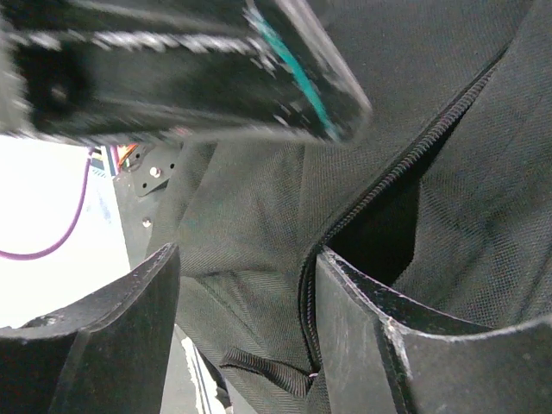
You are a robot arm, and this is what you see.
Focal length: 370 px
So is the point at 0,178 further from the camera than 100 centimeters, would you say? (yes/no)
No.
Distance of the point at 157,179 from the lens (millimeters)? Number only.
380
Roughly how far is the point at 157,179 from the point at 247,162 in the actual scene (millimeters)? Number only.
204
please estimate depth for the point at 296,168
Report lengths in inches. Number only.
7.3
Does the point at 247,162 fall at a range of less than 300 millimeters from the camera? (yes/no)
Yes.
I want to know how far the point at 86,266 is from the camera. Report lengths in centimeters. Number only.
40.9
